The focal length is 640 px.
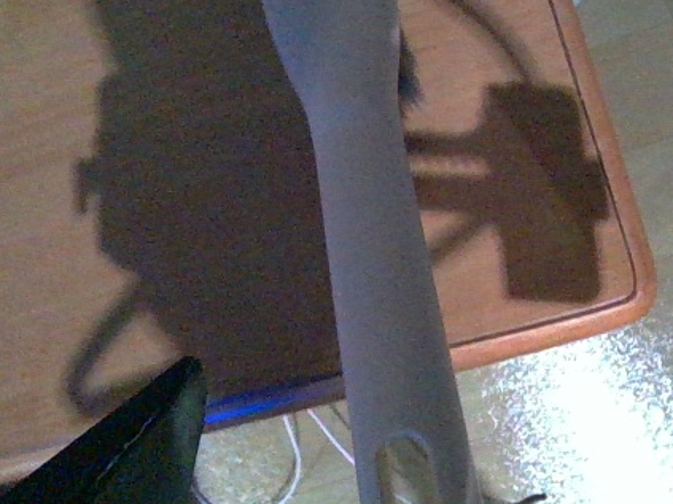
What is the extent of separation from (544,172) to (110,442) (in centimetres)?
16.1

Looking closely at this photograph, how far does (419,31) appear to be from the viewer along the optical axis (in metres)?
0.216

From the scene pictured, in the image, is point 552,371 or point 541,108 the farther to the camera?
point 552,371

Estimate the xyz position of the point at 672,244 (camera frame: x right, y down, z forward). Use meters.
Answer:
(0.395, -0.009, 0.705)

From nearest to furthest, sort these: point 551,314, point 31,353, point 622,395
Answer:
point 551,314, point 31,353, point 622,395

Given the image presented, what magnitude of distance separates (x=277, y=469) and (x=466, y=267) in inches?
24.79

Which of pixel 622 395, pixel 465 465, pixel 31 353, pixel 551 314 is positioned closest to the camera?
pixel 465 465

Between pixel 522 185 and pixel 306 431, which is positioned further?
pixel 306 431

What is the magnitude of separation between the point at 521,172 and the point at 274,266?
0.090 metres

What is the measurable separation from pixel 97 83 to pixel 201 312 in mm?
96

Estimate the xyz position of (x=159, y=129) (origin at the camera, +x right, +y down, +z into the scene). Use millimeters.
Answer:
(-64, -45, 238)

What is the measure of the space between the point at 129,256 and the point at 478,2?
153mm

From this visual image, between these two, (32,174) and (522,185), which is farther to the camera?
(32,174)

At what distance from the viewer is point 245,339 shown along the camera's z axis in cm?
22.3

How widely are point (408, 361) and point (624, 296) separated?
89 mm

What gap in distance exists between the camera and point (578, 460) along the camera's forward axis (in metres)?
0.694

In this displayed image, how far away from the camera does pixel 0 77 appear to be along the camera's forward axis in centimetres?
25.8

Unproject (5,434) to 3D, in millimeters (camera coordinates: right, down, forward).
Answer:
(-120, 67, 246)

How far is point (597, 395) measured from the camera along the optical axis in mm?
697

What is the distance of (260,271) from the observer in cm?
22.4

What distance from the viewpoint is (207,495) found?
791 mm

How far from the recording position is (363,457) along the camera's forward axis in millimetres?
142

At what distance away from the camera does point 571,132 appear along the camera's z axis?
200 mm
